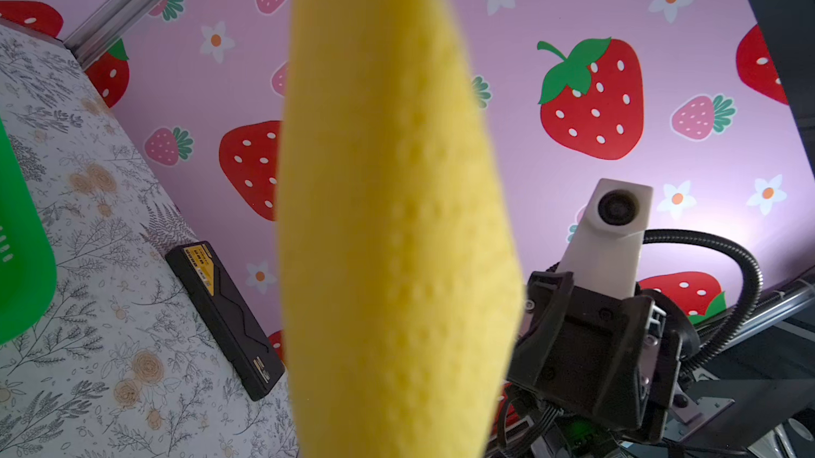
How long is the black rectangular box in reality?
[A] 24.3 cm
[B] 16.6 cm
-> [A]
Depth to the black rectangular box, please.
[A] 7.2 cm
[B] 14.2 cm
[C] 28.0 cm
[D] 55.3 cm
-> [D]
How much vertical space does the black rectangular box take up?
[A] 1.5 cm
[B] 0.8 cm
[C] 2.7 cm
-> [C]
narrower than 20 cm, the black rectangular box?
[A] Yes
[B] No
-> [A]
